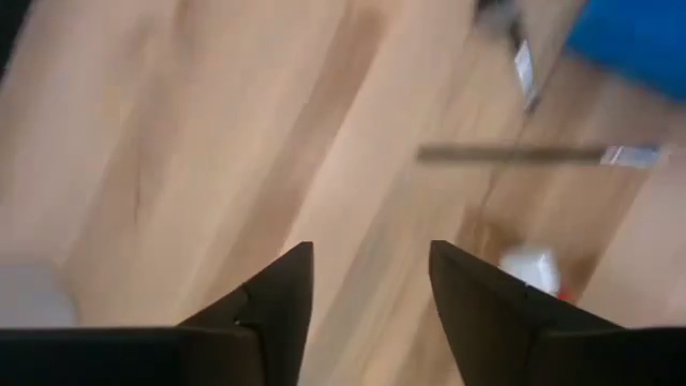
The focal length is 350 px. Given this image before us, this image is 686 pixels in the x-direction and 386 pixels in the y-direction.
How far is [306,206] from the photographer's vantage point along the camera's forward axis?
217 millimetres

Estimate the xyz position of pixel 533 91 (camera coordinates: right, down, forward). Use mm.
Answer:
(110, -61, 202)

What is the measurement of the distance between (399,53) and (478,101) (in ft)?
0.18

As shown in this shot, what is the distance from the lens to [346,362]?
0.717 ft

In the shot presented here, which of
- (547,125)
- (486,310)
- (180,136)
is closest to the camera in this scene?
(486,310)

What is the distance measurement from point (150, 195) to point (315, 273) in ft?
0.39

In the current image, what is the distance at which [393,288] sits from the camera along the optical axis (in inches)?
8.42

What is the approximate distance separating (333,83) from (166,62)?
109 millimetres

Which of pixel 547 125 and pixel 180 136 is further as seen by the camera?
pixel 180 136

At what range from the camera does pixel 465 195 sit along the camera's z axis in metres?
0.21

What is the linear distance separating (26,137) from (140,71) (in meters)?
0.09

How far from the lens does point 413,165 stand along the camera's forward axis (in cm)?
21.0

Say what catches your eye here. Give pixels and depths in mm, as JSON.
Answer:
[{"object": "white cap", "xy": [527, 267], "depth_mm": 197}]

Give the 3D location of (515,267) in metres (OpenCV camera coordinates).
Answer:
(0.099, 0.042, 0.201)

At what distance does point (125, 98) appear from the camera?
22.5 cm

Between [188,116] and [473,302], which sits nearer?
[473,302]

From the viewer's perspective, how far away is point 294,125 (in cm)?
21.5

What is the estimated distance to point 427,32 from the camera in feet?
0.68
